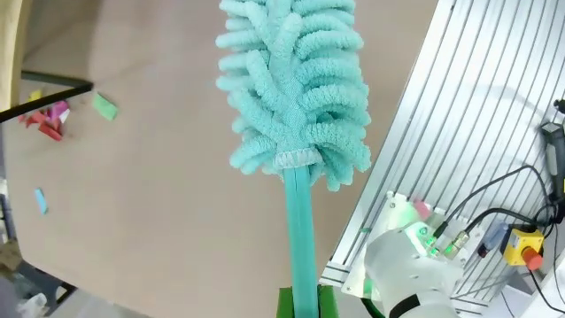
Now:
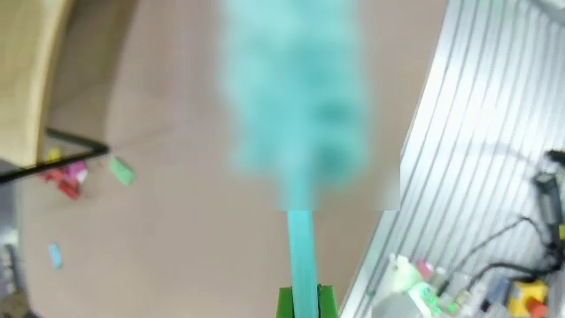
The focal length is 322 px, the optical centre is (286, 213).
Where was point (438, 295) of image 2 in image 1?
[436, 236]
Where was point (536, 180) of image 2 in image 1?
[542, 129]
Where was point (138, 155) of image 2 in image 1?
[123, 89]
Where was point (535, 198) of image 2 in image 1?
[540, 147]
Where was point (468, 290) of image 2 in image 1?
[466, 232]
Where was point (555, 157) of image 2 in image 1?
[564, 107]
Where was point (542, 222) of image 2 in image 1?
[545, 172]
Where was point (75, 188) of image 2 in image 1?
[58, 128]
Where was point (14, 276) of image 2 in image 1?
[6, 226]
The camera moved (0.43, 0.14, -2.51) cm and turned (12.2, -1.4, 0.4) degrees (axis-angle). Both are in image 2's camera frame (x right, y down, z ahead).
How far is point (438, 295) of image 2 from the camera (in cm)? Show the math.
In image 1: (436, 236)
Lens distortion: too large to triangulate
Depth ≈ 54.7 cm
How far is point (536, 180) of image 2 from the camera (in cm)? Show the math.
In image 1: (542, 129)
Lens distortion: too large to triangulate
Depth ≈ 52.1 cm
